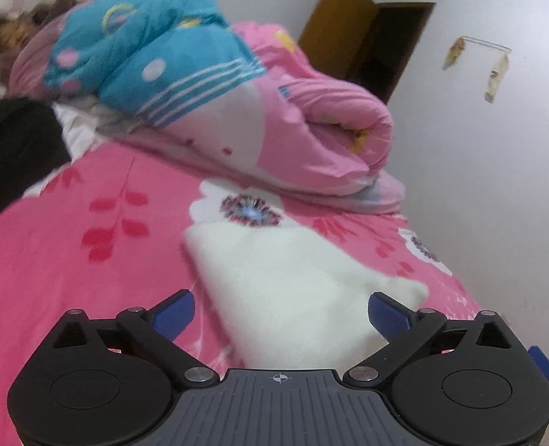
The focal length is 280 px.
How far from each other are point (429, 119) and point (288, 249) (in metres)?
1.79

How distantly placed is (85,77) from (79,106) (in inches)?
3.33

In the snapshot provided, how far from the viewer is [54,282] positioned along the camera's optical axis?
0.787ft

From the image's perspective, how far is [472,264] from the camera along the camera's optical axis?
50.00 inches

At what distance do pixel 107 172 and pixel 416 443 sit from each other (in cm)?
58.1

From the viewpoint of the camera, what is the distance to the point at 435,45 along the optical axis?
5.042 ft

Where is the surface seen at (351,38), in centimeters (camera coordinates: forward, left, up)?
(222.4, -73.5, 181.6)

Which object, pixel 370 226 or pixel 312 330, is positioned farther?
pixel 370 226

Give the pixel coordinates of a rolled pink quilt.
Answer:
(317, 132)

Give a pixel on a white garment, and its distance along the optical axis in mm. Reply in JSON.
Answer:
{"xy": [299, 281], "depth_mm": 325}

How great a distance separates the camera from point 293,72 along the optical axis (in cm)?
74.3

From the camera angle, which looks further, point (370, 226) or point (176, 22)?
point (370, 226)

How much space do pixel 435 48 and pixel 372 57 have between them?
2.609ft

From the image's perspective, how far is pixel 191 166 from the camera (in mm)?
613

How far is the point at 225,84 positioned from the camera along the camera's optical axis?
1.635 feet

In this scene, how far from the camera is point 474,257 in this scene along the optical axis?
1264 millimetres

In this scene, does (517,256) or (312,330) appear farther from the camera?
(517,256)

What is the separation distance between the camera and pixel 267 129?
1.731 feet

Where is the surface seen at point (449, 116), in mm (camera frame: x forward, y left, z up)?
(1470, -1141, 705)
